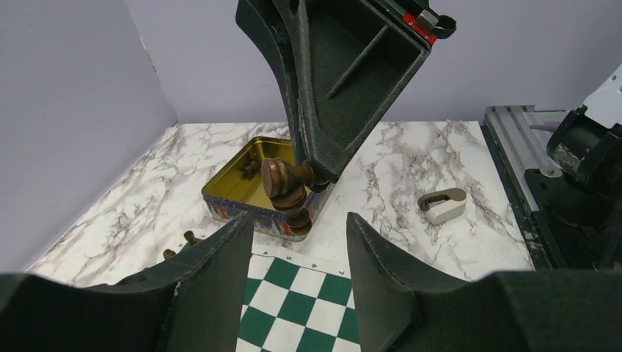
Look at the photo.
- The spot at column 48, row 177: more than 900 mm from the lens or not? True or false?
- False.
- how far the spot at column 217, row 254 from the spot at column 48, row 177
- Approx. 594 mm.
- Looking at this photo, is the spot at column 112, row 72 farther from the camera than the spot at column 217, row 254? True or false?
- True.
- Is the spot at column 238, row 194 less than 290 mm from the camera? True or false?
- False.
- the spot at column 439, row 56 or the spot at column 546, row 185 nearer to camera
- The spot at column 546, row 185.
